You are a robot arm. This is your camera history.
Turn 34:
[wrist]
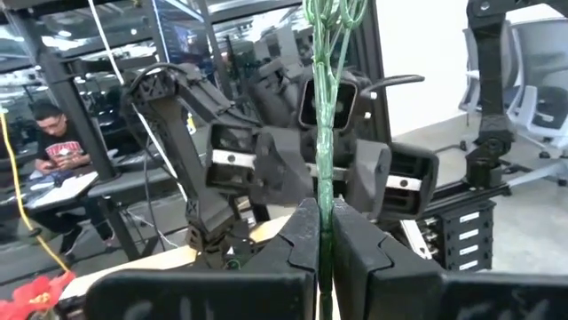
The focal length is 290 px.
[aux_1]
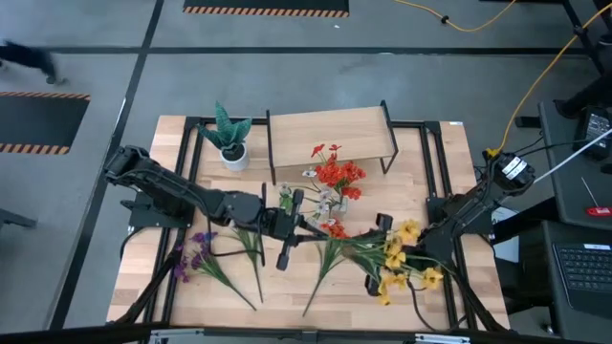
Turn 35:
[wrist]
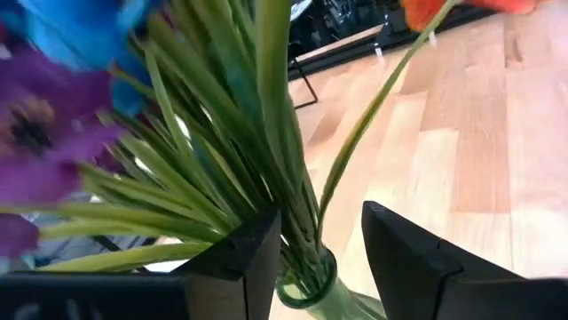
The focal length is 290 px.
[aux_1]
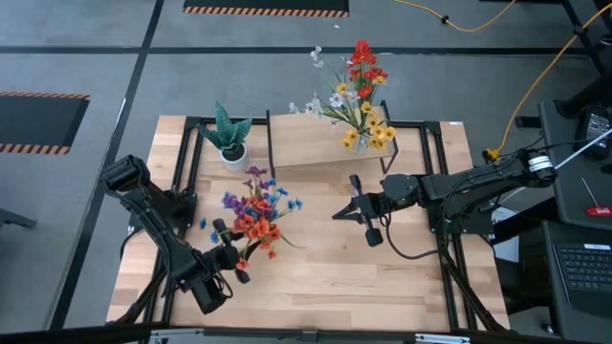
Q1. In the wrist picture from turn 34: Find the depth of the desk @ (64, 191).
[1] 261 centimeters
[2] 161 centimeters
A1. 2

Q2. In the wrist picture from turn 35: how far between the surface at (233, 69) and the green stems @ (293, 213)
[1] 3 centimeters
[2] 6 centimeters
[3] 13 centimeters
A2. 2

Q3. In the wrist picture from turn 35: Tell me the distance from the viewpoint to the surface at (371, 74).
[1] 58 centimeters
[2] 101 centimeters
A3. 1

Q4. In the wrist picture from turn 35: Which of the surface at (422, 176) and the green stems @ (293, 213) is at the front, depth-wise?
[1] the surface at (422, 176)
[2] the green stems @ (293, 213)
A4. 2

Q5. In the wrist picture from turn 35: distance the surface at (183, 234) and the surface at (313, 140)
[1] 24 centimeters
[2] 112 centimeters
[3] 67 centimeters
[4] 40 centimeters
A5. 4

